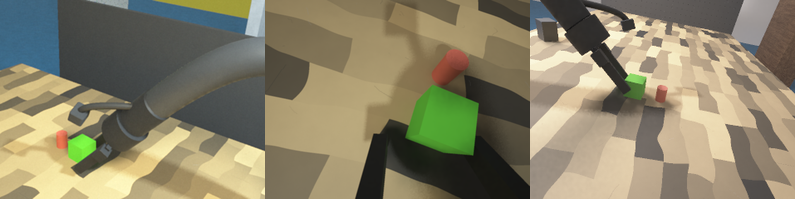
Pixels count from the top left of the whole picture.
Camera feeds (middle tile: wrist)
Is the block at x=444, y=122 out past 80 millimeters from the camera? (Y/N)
Y
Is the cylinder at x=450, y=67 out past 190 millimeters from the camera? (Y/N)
N
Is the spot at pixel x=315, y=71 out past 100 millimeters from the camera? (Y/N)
Y
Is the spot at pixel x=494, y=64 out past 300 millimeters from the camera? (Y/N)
N
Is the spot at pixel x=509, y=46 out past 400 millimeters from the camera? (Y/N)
N
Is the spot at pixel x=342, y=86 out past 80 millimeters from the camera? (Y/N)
Y
